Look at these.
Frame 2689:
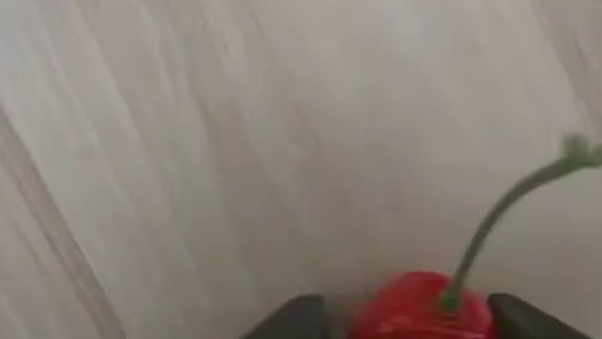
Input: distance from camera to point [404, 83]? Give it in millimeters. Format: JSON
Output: {"estimate_mm": 108}
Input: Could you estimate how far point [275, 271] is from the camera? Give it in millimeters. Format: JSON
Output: {"estimate_mm": 109}
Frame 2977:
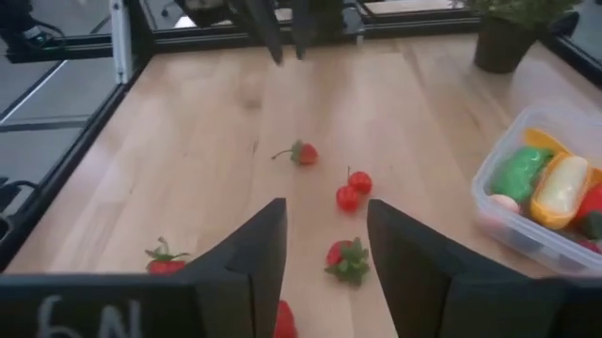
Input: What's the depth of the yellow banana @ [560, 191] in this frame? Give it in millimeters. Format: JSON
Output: {"estimate_mm": 277}
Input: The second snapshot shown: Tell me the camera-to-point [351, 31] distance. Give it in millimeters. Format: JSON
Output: {"estimate_mm": 571}
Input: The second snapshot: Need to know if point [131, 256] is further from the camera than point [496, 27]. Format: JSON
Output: {"estimate": false}
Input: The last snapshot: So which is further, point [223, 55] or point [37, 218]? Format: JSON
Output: {"estimate": "point [223, 55]"}
